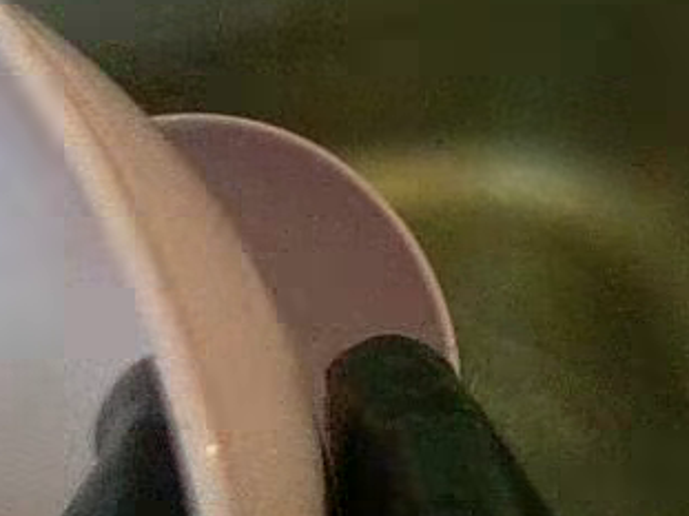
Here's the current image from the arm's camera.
Q1. Depth of the spot at (353, 83) from the viewer? No need to be exact. Reply in plain English.
A1. The depth is 302 mm.

Q2. Depth of the spot at (501, 311) from the viewer? No need to be exact. Reply in plain English.
A2. The depth is 324 mm.

Q3. Depth of the spot at (486, 357) from the viewer? No need to be exact. Reply in plain English.
A3. The depth is 311 mm.

Q4. Depth of the spot at (386, 164) from the viewer? No need to be exact. Reply in plain English.
A4. The depth is 325 mm.

